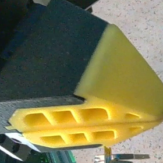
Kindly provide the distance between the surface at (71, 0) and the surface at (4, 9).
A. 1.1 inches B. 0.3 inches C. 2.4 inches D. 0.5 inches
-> C
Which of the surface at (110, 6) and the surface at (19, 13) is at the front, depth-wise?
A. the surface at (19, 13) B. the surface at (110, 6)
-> A
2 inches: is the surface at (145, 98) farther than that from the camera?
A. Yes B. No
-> A
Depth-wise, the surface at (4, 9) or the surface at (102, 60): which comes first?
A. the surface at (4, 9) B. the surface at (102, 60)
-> B
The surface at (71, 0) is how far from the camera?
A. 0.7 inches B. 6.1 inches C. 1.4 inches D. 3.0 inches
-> B
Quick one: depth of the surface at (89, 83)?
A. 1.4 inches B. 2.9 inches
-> B
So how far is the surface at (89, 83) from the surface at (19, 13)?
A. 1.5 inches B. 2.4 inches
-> B
